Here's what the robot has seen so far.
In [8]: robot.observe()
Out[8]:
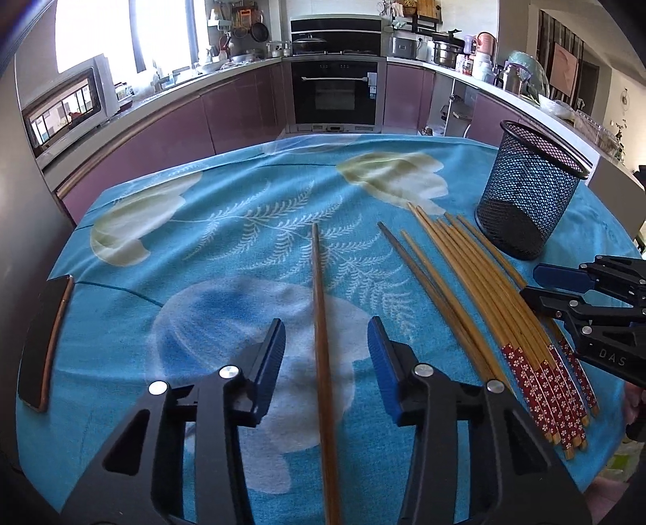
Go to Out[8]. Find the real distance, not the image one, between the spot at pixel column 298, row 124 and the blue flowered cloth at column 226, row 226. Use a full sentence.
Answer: The 3D distance between the spot at pixel column 298, row 124 and the blue flowered cloth at column 226, row 226 comes to 232.4 cm.
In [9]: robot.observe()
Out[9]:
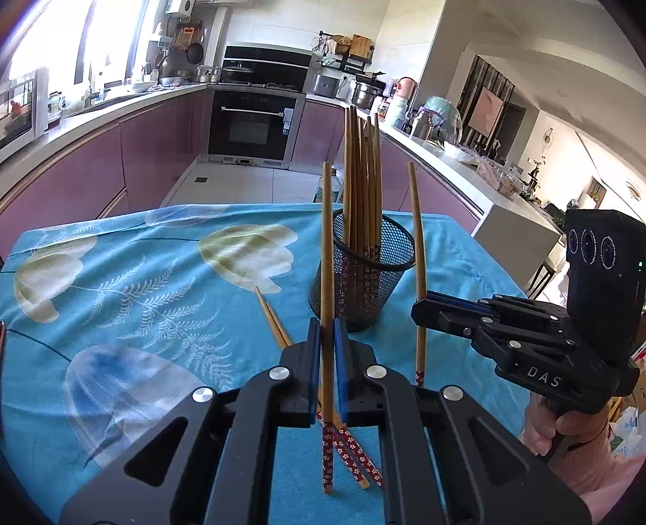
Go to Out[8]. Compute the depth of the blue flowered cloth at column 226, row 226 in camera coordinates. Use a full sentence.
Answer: The estimated depth of the blue flowered cloth at column 226, row 226 from the camera is 19.4 cm.
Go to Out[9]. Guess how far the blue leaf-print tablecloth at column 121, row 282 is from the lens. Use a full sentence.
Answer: By my estimate, the blue leaf-print tablecloth at column 121, row 282 is 20.2 cm from the camera.
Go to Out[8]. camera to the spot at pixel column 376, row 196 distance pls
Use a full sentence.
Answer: The camera sees the spot at pixel column 376, row 196 at a depth of 22.3 cm.
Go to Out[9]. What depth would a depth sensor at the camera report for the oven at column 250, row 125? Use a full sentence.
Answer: The oven at column 250, row 125 is at a depth of 195.5 cm.
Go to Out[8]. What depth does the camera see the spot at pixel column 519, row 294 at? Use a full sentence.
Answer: The spot at pixel column 519, row 294 is at a depth of 14.4 cm.
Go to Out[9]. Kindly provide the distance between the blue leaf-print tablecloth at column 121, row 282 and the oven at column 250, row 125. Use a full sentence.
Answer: distance from the blue leaf-print tablecloth at column 121, row 282 to the oven at column 250, row 125 is roughly 220.4 cm
